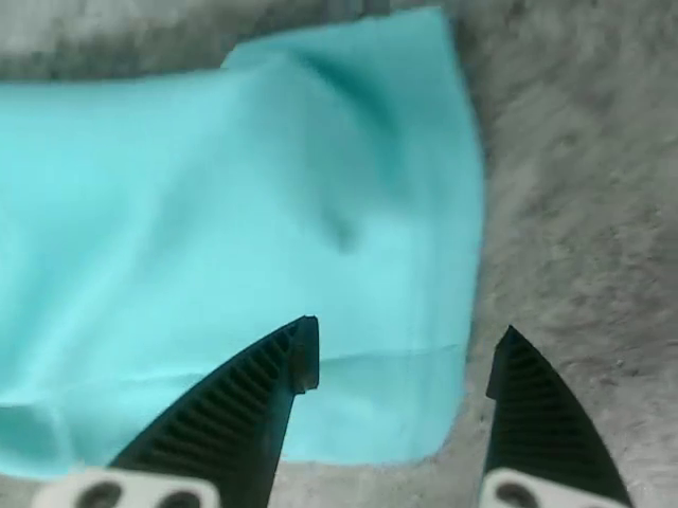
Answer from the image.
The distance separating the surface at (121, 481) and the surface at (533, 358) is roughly 84 mm.
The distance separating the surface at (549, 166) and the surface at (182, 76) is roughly 97 mm.
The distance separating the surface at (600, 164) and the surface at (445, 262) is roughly 49 mm.
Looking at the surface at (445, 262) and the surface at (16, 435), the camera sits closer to the surface at (445, 262).
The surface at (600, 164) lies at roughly 127 mm from the camera.
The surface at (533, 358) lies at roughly 107 mm from the camera.
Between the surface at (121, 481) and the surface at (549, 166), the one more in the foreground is the surface at (121, 481).
